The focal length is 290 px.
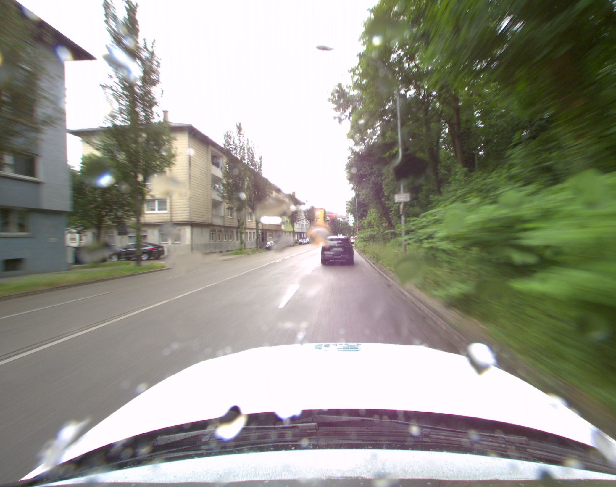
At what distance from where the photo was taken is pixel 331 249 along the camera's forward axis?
49.2ft

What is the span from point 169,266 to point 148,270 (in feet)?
9.67

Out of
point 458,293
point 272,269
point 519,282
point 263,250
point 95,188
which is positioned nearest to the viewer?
point 519,282

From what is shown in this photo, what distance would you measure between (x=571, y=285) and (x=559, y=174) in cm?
715

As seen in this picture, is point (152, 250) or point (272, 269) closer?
point (272, 269)

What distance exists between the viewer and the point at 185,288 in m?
9.81

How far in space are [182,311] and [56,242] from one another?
15.0 metres

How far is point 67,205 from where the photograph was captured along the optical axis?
17.2m

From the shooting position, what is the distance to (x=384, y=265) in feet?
42.9

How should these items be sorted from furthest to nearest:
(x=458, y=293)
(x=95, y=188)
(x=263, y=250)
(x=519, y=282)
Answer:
(x=263, y=250) > (x=95, y=188) > (x=458, y=293) > (x=519, y=282)

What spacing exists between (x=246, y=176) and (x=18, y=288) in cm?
2357

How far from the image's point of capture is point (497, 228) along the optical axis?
426cm

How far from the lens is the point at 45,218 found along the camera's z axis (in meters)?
16.3

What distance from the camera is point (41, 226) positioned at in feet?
53.0

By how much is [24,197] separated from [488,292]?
65.3 feet

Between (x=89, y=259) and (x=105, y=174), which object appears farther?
(x=89, y=259)

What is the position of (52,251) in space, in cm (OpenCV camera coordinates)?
(-1346, 37, 1663)

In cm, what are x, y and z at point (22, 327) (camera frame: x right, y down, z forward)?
(-538, 157, 605)

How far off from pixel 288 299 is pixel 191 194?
26.3m

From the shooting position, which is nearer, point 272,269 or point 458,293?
point 458,293

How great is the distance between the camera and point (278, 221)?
2627 inches

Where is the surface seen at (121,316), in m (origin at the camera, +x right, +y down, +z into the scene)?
(-3.86, 1.50, 6.44)

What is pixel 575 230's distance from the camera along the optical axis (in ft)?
5.50
